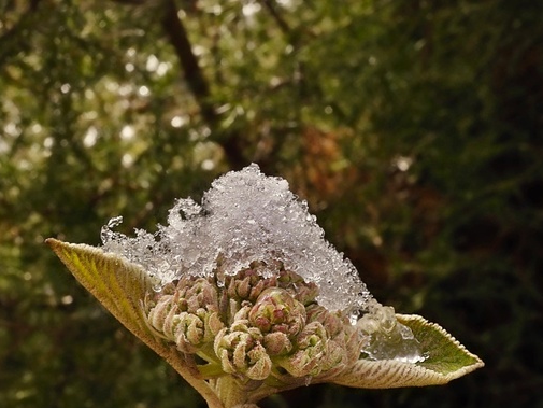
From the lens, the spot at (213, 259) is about 21.0 cm away.
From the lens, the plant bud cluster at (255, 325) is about 20.3 cm away.
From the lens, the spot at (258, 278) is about 21.0 cm away.
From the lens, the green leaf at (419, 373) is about 21.0 cm away.
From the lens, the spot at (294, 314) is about 20.5 cm away.
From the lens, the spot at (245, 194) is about 21.8 cm away.
